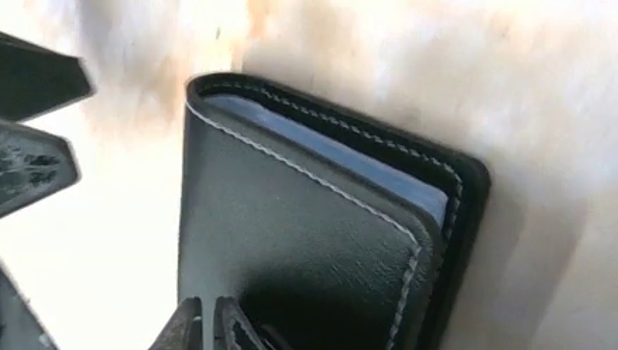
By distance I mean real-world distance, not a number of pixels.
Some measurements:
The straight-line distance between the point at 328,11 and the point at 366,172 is 0.036 metres.
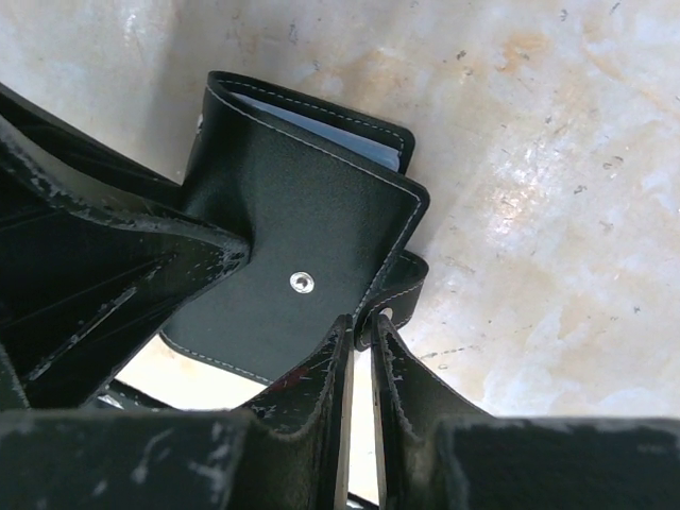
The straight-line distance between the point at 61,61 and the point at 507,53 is 0.151 metres.
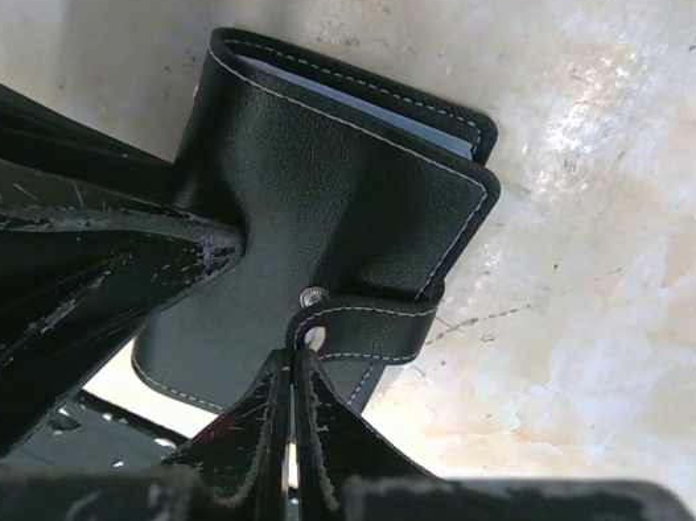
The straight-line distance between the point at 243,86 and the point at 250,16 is 0.023 metres.
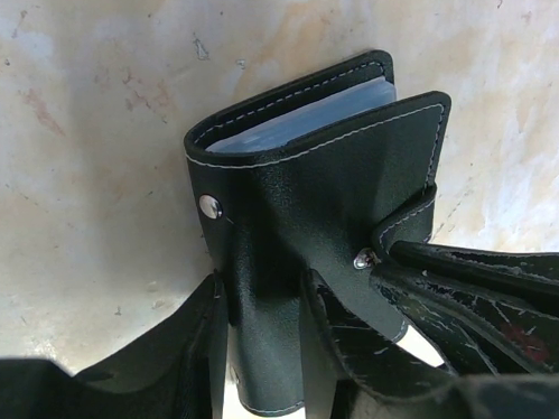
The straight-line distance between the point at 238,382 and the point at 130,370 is 0.102 metres.
